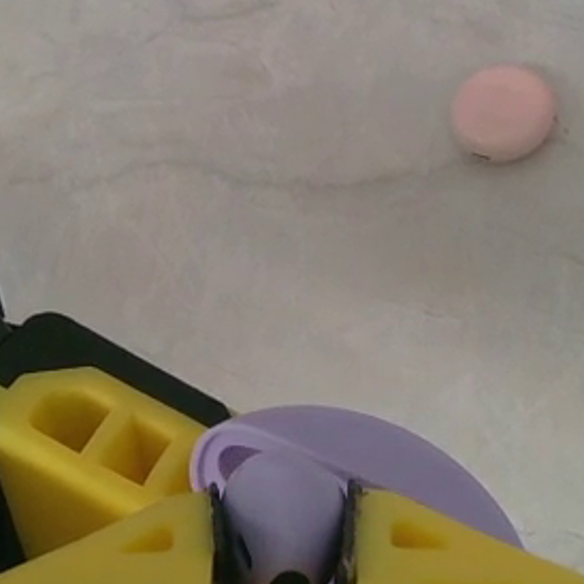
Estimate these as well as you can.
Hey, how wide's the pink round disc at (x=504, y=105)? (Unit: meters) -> 0.048 m or so.
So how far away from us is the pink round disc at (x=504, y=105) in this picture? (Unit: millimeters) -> The camera is 401 mm from the pink round disc at (x=504, y=105).
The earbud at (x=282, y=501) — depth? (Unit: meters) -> Around 0.083 m.
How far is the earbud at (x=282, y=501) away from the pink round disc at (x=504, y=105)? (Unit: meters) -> It's about 0.348 m.
